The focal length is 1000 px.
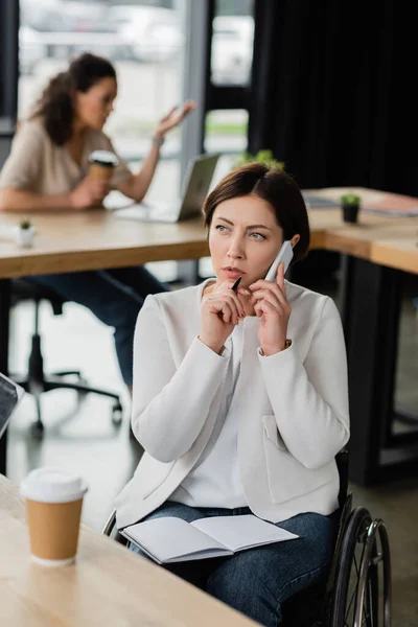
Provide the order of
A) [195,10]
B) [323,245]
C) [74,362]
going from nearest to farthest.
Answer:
[323,245] < [74,362] < [195,10]

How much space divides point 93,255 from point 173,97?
3.20m

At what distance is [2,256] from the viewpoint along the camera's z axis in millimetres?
2883

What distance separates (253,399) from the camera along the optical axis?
1.96 m

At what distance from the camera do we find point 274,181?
2.02 m

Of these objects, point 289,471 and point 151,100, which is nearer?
point 289,471

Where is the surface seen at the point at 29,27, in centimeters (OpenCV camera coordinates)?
(-96, -154, 540)

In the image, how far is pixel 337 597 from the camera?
1.68 m

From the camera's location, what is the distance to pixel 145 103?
5984mm

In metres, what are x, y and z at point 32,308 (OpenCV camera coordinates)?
(-1.00, -0.03, 5.68)

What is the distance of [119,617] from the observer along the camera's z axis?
3.96 ft

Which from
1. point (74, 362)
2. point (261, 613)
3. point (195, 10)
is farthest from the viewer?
point (195, 10)

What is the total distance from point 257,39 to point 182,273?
1.49 metres

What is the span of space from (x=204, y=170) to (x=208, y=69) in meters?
2.45

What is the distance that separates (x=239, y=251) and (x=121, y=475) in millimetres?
1726

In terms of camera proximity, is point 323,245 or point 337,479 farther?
point 323,245

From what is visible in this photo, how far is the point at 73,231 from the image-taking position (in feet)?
11.0

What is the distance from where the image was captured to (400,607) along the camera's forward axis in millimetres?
2721

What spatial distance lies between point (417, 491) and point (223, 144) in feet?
10.6

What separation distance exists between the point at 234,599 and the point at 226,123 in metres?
4.72

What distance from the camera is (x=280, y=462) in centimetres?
193

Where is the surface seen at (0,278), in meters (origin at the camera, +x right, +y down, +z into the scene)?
(-0.62, -0.10, 2.97)

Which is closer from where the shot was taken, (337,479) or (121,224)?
(337,479)
